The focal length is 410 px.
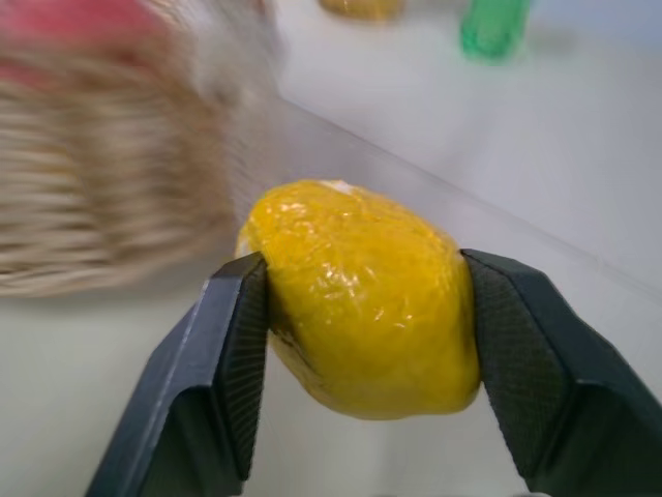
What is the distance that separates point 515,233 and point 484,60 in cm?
25.5

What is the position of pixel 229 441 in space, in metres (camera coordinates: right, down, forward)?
(-0.015, 0.031, 0.065)

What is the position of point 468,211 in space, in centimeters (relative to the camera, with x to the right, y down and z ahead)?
(9.0, -2.3, 25.6)

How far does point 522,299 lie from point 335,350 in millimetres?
35

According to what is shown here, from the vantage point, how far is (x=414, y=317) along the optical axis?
7.7cm

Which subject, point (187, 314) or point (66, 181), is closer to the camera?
point (187, 314)

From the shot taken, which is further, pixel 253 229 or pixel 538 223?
pixel 538 223

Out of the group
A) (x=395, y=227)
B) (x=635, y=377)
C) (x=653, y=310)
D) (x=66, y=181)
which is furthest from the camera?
(x=653, y=310)

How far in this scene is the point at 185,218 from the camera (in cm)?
17.2

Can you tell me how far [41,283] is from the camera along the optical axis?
0.511 ft

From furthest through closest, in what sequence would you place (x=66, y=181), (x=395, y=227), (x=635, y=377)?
1. (x=66, y=181)
2. (x=395, y=227)
3. (x=635, y=377)

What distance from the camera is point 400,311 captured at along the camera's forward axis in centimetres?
7.7

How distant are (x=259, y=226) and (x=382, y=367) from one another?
0.144 feet

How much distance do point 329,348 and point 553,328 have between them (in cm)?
3.9

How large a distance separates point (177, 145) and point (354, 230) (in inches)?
3.73

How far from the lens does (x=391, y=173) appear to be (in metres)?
0.277

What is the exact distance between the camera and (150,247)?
168 millimetres

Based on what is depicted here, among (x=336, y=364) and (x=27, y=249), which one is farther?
(x=27, y=249)

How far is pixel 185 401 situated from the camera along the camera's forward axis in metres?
0.058

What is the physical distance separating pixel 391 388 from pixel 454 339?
1.6 cm

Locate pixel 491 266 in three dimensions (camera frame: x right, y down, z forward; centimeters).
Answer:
(3.3, 0.4, 8.0)

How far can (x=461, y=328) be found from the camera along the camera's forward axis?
0.267 ft

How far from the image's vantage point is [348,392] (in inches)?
3.22
